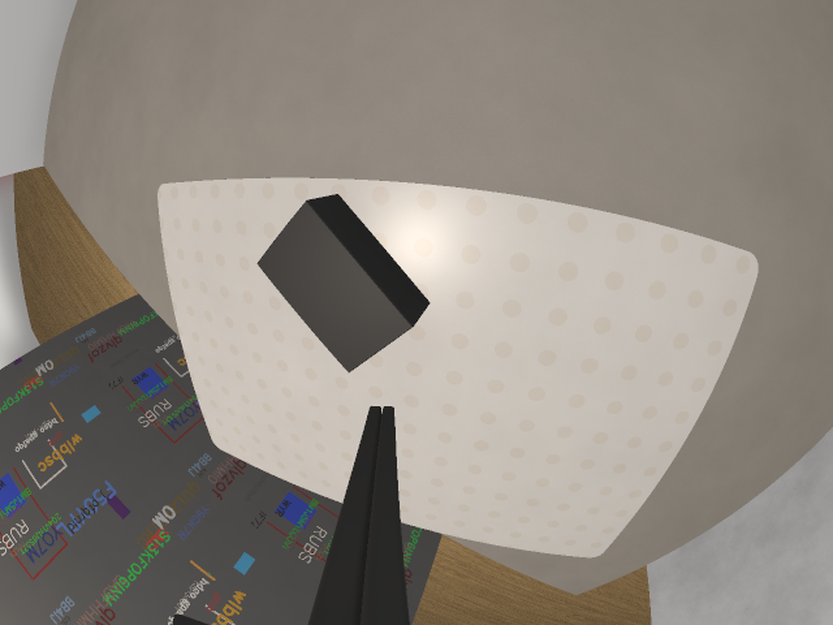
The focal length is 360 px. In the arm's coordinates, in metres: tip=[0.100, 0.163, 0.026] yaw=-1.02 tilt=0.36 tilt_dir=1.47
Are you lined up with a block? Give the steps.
Block: pixel (341, 281)
Where the gripper would land: (433, 330)
Error right in the image: about -0.034 m
Error up in the image: about 0.033 m
Image right, in the arm's axes = (cos(yaw), sin(yaw)) = (cos(-1.02), sin(-1.02)) = (0.523, -0.852)
Image up, in the arm's axes = (-sin(yaw), cos(yaw)) = (0.852, 0.523)
Move = error right * image right + error up * image up = -0.034 * (0.523, -0.852) + 0.033 * (0.852, 0.523) = (0.010, 0.046) m
Goal = tip + move = (0.100, 0.163) + (0.010, 0.046) = (0.110, 0.209) m
Length of the move = sqrt(0.010^2 + 0.046^2) = 0.047 m
Lined up (within 0.02 m)? 0.047 >= 0.02, so no
